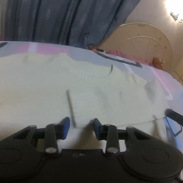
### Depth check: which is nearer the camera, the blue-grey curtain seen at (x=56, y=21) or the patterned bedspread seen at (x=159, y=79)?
The patterned bedspread.

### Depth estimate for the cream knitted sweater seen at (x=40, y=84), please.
17.6 cm.

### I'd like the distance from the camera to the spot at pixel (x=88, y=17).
89.0 cm.

